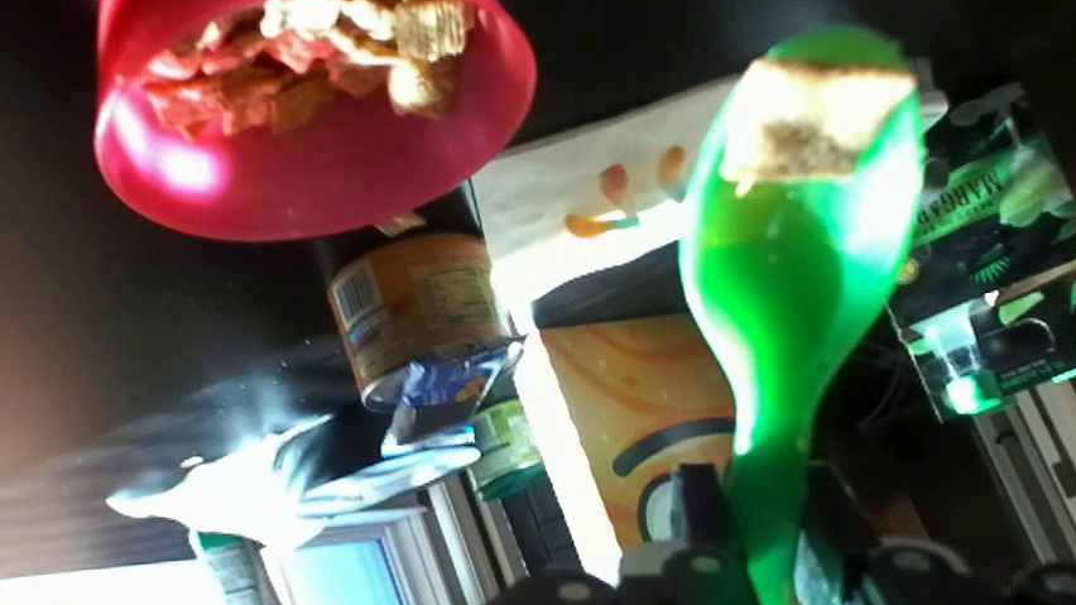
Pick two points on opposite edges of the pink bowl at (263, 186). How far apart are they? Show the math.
Physical size: about 11.8 cm
Edges: (99, 95), (532, 95)
Size in pixels = 532 - 99 = 433 px
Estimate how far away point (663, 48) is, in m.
0.368
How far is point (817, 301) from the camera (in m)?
0.133
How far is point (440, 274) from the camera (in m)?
0.448
